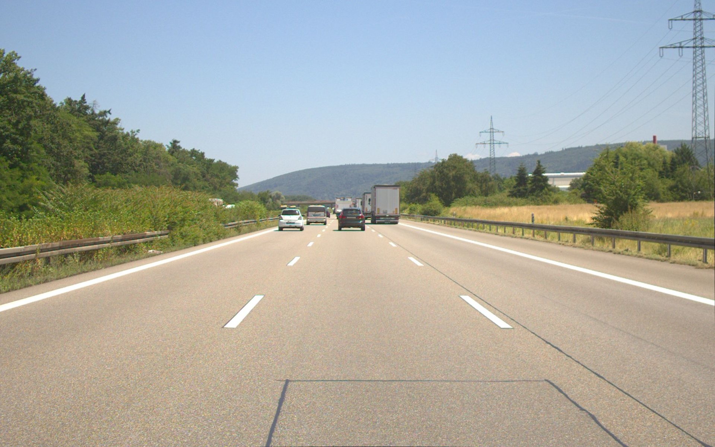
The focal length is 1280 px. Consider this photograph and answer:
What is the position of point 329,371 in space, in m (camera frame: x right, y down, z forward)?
(-0.25, 1.42, 11.96)

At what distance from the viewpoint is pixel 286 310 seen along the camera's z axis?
62.4 ft

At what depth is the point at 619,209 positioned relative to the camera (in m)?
62.3

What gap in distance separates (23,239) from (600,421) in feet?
63.4

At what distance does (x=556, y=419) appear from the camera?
30.4ft

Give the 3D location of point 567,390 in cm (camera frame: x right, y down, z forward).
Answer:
(177, 142, 1064)

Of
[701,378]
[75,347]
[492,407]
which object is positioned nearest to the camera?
[492,407]

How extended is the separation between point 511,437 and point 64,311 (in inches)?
449

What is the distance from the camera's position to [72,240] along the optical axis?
2939 centimetres

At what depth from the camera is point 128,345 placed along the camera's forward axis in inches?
555

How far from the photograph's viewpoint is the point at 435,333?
613 inches

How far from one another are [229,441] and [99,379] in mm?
3258

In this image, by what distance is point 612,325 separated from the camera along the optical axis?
55.6 feet

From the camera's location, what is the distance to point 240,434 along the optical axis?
28.2 feet

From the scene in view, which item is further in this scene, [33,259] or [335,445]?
[33,259]

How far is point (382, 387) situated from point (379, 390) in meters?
0.23

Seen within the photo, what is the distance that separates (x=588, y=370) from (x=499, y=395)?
2094 mm

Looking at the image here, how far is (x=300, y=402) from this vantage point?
10.1 meters

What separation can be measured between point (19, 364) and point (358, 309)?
25.2 feet

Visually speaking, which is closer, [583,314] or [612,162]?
[583,314]

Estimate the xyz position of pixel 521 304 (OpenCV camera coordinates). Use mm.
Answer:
(2672, 1358, 20431)

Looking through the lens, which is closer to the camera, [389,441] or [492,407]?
[389,441]

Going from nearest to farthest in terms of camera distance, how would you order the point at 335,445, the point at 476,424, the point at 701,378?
the point at 335,445
the point at 476,424
the point at 701,378
